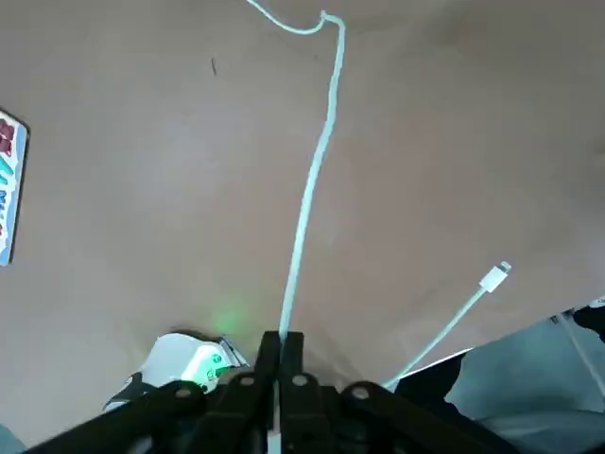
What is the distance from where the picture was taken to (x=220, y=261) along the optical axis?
1.867ft

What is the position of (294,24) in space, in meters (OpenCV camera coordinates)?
(-0.011, -0.241, 0.421)

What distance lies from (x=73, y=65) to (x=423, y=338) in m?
0.632

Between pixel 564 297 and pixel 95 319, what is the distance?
76.7 cm

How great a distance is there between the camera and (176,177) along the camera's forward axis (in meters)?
0.535

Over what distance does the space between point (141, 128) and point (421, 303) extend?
0.466 metres

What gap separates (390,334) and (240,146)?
1.127ft

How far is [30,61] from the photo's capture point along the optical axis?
20.76 inches

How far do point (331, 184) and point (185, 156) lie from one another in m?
0.212

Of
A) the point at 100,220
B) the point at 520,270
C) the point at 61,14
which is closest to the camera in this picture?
the point at 520,270

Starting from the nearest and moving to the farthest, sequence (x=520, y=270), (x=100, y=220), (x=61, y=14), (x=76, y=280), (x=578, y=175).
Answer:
1. (x=578, y=175)
2. (x=520, y=270)
3. (x=61, y=14)
4. (x=100, y=220)
5. (x=76, y=280)

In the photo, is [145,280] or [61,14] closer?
[61,14]

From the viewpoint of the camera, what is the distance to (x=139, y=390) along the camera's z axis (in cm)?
53.3

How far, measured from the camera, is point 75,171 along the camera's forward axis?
0.579 metres

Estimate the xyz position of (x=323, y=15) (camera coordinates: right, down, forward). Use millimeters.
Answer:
(22, -244, 410)

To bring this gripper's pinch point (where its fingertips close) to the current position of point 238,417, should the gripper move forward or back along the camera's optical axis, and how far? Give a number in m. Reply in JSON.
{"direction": "back", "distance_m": 0.069}

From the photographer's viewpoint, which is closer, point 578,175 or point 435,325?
point 578,175

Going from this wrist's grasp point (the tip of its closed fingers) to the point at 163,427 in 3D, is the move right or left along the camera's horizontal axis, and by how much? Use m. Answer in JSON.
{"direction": "left", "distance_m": 0.029}

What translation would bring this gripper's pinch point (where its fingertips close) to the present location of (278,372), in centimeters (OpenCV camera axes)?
(-0.1, -0.2, -3.0)

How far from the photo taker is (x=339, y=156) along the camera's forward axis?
46.3 cm

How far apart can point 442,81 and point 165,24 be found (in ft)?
1.137

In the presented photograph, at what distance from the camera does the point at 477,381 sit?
1.414 metres

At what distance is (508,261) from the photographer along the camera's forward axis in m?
0.456

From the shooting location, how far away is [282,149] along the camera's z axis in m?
0.479

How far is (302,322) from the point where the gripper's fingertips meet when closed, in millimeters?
425

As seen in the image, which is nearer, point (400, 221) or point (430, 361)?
point (400, 221)

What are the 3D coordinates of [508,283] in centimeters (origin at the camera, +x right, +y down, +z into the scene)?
(26.1, 6.5, 46.6)
